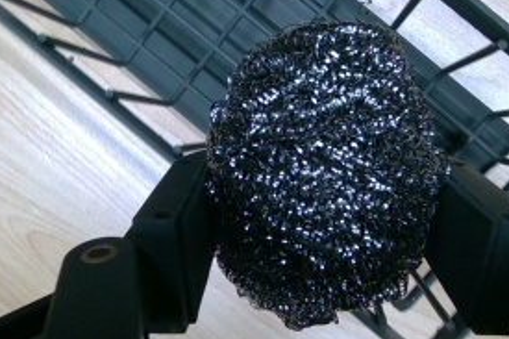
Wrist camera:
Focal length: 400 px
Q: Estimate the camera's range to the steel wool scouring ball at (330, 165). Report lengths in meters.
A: 0.070 meters
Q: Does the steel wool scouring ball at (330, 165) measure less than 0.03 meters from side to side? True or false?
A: false
